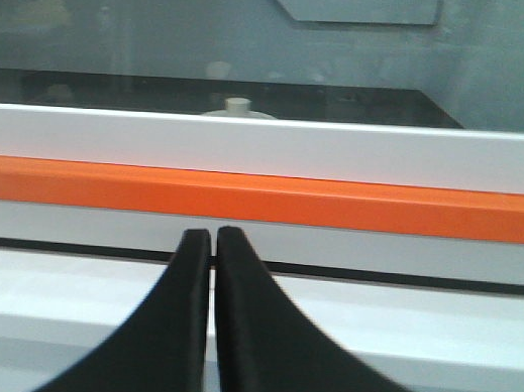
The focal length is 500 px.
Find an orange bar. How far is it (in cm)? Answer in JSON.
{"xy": [496, 217], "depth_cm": 30.1}
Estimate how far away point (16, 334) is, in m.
0.33
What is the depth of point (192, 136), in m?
0.34
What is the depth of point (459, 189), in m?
0.32
